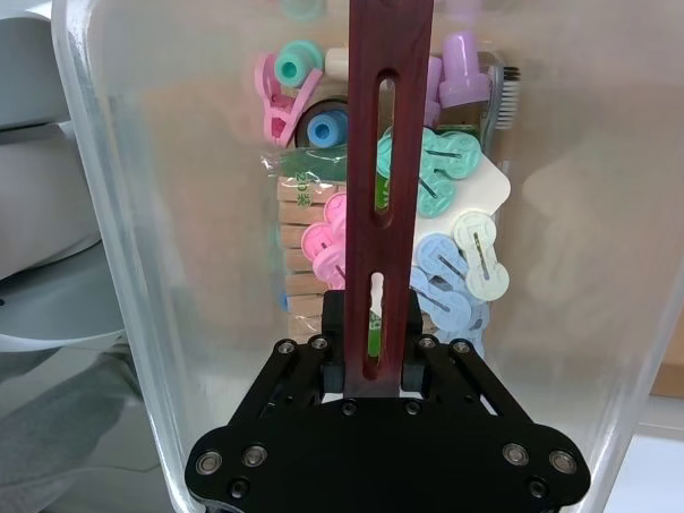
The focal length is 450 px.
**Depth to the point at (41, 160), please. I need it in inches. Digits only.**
15.6

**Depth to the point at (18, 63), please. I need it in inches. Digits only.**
13.6

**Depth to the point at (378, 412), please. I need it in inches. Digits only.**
4.8

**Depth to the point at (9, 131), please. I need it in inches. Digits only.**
14.8

